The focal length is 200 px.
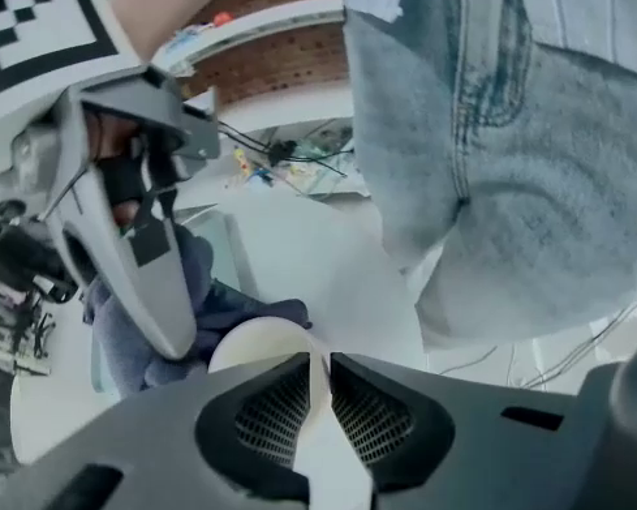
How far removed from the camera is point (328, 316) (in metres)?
0.21

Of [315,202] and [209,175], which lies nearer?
[315,202]

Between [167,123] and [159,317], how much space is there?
0.09 meters

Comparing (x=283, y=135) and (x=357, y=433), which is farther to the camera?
(x=283, y=135)

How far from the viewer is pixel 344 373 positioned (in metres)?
0.09

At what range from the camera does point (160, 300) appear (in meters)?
0.07

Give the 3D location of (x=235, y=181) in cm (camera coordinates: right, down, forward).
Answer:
(-58.9, -51.7, 129.2)

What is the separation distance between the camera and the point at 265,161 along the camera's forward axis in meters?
1.30

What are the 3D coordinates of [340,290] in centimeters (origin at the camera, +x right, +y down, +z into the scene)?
(2.5, 4.0, 21.9)

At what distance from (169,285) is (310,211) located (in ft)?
0.78

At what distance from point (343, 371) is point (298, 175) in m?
1.22

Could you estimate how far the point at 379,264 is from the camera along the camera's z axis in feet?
0.75

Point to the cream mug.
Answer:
[250,347]

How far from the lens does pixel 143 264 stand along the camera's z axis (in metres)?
0.06

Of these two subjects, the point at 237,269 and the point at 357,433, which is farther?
the point at 237,269

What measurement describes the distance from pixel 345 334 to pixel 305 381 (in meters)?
0.10

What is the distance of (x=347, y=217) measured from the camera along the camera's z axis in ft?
0.91

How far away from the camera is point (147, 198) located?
6.7 cm
